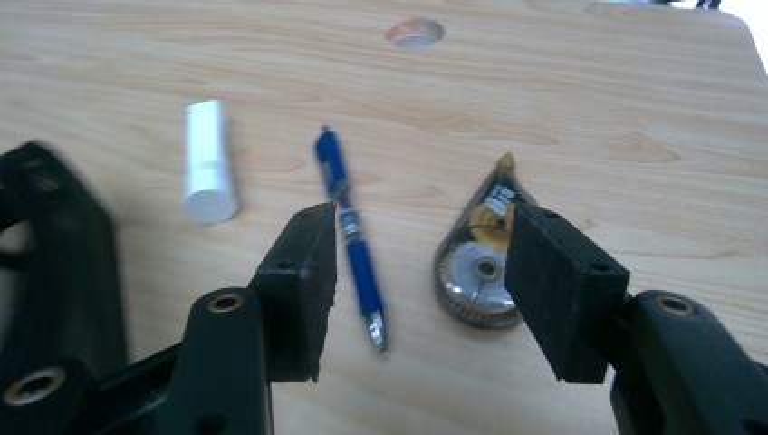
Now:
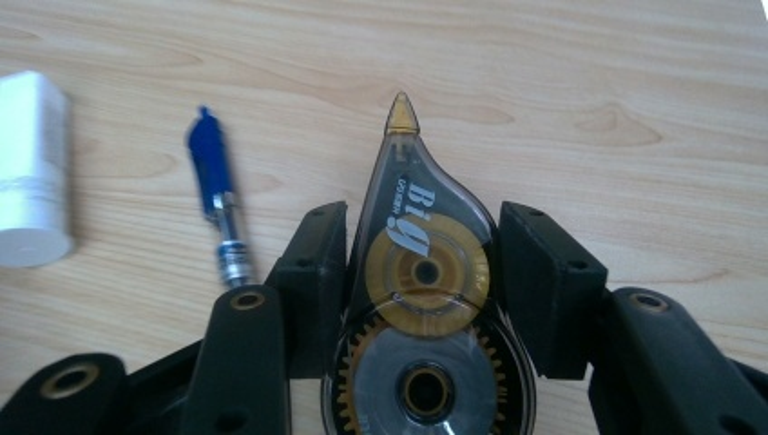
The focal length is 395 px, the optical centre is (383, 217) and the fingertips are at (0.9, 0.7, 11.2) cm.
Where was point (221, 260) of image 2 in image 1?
[342, 221]
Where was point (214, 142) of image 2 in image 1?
[333, 149]
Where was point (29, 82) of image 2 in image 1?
[211, 105]
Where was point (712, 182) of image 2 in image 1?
[722, 189]
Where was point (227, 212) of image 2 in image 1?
[345, 192]
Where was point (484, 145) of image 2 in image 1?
[534, 159]
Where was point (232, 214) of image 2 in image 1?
[347, 195]
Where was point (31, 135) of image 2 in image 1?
[215, 137]
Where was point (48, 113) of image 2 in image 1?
[222, 125]
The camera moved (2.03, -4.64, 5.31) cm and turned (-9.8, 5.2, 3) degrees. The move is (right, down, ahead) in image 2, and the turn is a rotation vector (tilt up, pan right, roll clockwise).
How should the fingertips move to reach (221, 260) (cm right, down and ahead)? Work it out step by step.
In image 1: (342, 221)
Lens distortion: small
Corrected for the turn = (342, 221) rotated by (9.8, -5.2, -3) degrees = (303, 156)
Parallax in y = 156 - 260 = -104 px
Pixels from centre = 156 - 217 = -61 px
Depth = (focal length * move down - pixels from centre * move ahead) / parallax = (395 * (-4.64) - (-61) * 5.31) / (-104) = (-1832.8 - (-323.91)) / (-104) = -1508.89 / (-104) = 14.5 cm
Right of the camera = (x - centre x) * depth / focal length = (221 - 383) * 14.5 / 395 = -5.9 cm
Down from the camera = (y - centre y) * depth / focal length = (260 - 217) * 14.5 / 395 = 1.6 cm
Offset = (right, down, depth) - fingertips = (-5.9, 1.6, 14.5) - (0.9, 0.7, 11.2) = (-6.8, 0.9, 3.3) cm
Between the fingers? no
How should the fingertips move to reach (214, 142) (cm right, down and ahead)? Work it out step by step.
In image 1: (333, 149)
Lens distortion: small
Corrected for the turn = (333, 149) rotated by (9.8, -5.2, -3) degrees = (287, 79)
Parallax in x = 287 - 214 = 73 px
Pixels from centre = 287 - 383 = -96 px
Depth = (focal length * move right - pixels from centre * move ahead) / parallax = (395 * 2.03 - (-96) * 5.31) / 73 = (801.85 - (-509.76)) / 73 = 1311.61 / 73 = 18.0 cm
Right of the camera = (x - centre x) * depth / focal length = (214 - 383) * 18.0 / 395 = -7.7 cm
Down from the camera = (y - centre y) * depth / focal length = (142 - 217) * 18.0 / 395 = -3.4 cm
Offset = (right, down, depth) - fingertips = (-7.7, -3.4, 18.0) - (0.9, 0.7, 11.2) = (-8.6, -4.1, 6.8) cm
Between the fingers? no
